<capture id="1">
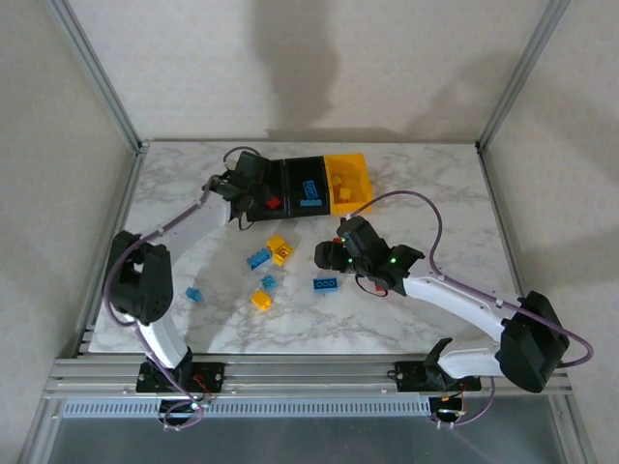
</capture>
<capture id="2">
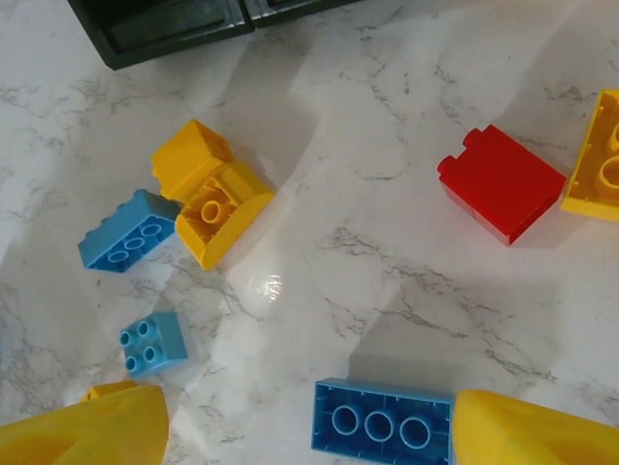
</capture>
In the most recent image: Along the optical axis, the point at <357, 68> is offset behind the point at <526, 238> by 54 mm.
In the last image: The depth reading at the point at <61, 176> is 350 mm.
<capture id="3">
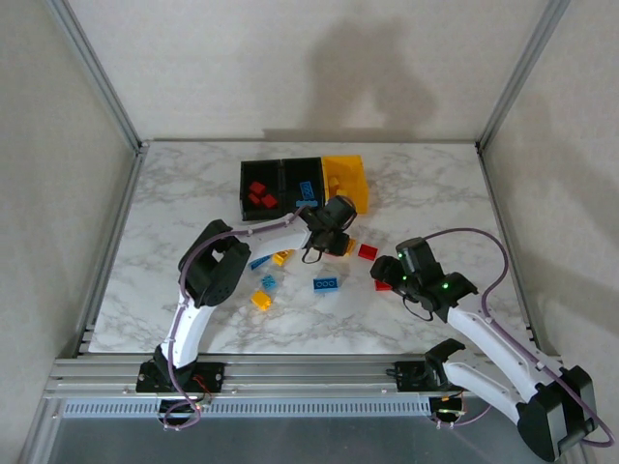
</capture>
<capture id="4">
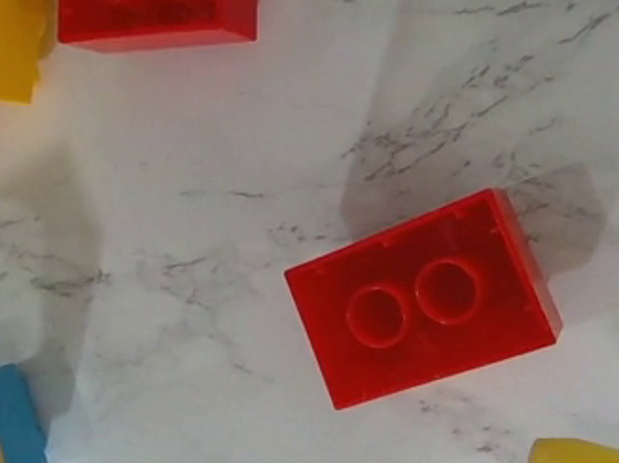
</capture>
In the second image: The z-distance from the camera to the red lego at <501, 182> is 177 mm.
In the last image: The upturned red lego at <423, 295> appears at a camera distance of 154 mm.
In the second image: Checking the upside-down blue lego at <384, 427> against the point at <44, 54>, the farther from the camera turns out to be the point at <44, 54>.
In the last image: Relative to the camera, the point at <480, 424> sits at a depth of 173 mm.
